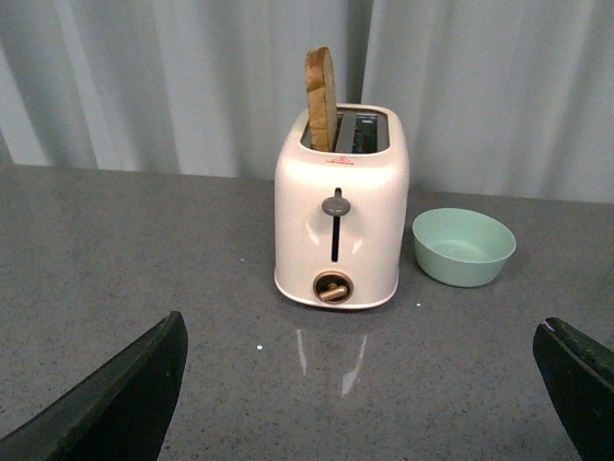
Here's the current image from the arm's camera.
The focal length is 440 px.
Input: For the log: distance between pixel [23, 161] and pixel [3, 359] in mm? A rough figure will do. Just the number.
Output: 490
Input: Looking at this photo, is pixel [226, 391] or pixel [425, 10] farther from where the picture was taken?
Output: pixel [425, 10]
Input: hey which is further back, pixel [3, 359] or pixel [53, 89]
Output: pixel [53, 89]
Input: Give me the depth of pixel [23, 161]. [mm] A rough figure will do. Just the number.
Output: 769
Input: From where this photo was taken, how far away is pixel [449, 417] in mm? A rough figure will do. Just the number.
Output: 346
